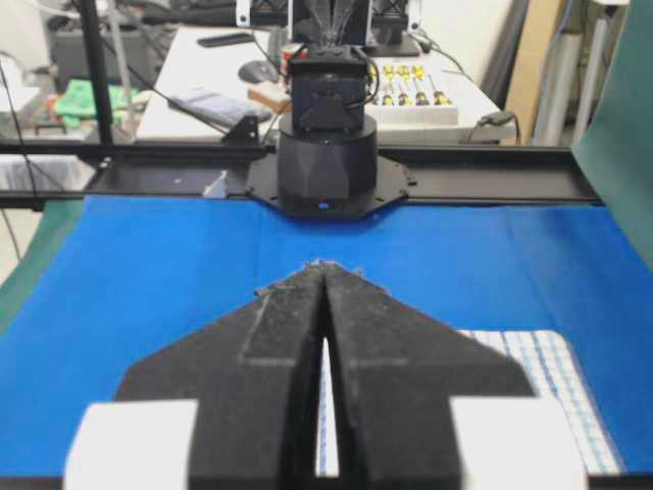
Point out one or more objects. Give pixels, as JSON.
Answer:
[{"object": "black frame rail", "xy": [481, 174]}]

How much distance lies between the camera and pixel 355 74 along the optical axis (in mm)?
626

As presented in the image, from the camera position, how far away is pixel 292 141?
66.9 centimetres

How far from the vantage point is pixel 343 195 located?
0.697 metres

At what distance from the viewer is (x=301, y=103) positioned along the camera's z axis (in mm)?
645

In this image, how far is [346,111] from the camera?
0.648m
